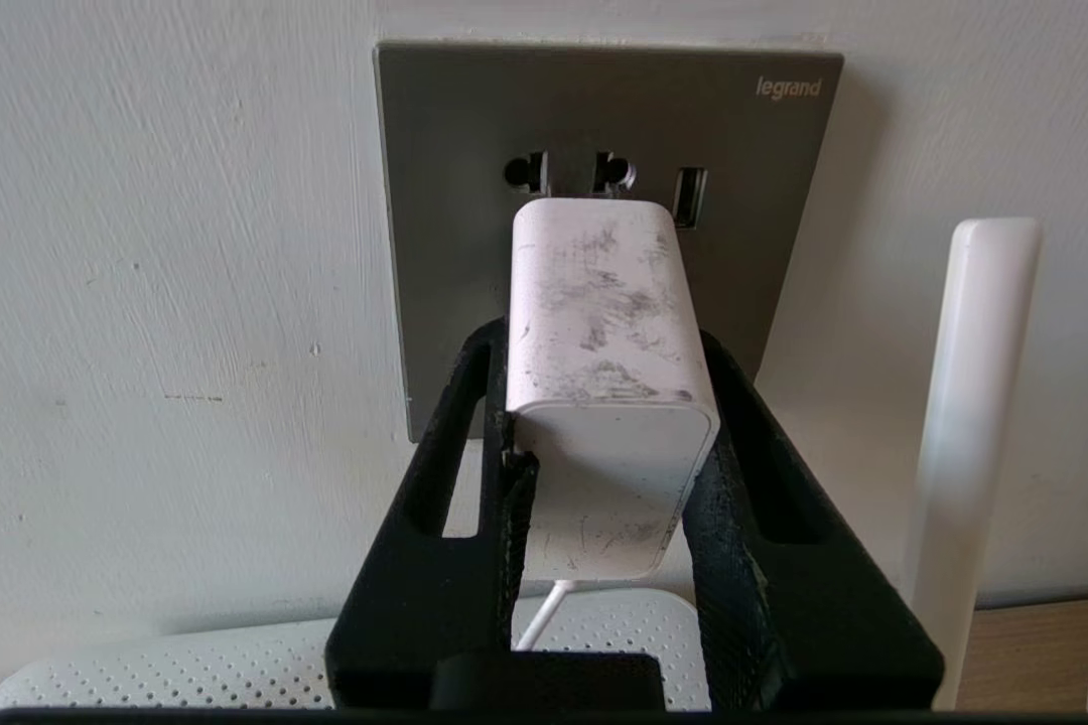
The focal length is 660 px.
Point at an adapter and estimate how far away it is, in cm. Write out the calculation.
Location: (600, 332)
Edges: (506, 402), (707, 368)
Size in the image = √((707 − 506)² + (402 − 368)²) = 204 px
True size ≈ 3.0 cm
Distance = focal length × true size ÷ size in the image = 660 × 3.0 ÷ 204 = 9.7 cm
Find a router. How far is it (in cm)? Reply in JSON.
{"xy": [193, 669], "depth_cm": 18.8}
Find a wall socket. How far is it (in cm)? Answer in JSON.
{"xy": [454, 202], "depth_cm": 13.1}
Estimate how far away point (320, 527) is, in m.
0.191
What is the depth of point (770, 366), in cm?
17.7
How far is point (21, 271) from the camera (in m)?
0.139
